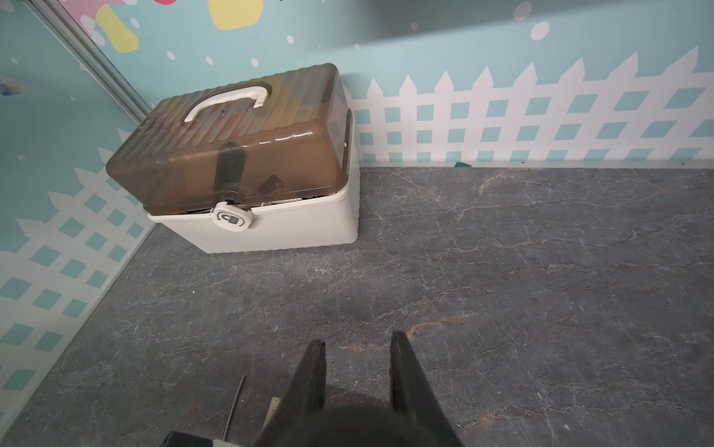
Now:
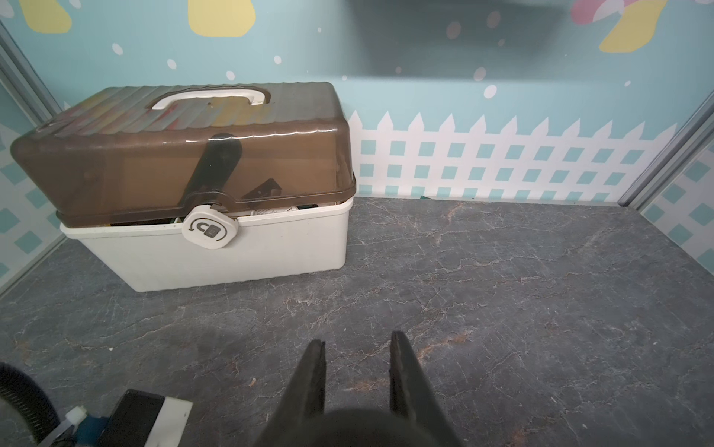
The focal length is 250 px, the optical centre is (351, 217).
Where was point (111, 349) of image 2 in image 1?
[193, 292]
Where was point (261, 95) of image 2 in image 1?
[264, 93]
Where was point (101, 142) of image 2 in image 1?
[150, 160]
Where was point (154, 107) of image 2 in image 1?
[185, 120]
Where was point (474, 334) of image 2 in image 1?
[471, 319]
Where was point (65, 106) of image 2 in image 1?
[152, 106]
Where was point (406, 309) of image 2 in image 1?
[407, 286]
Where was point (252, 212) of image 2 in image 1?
[262, 204]
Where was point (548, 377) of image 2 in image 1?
[542, 373]
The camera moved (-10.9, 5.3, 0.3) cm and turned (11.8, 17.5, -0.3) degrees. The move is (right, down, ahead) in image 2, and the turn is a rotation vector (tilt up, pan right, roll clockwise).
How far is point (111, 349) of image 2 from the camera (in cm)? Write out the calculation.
In image 1: (193, 292)
Lens distortion: small, but non-square pixels can throw off triangulation
Depth by eye ≈ 31.1 cm
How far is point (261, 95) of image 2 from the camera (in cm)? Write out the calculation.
In image 1: (264, 93)
Lens distortion: small, but non-square pixels can throw off triangulation
Depth by eye ≈ 32.0 cm
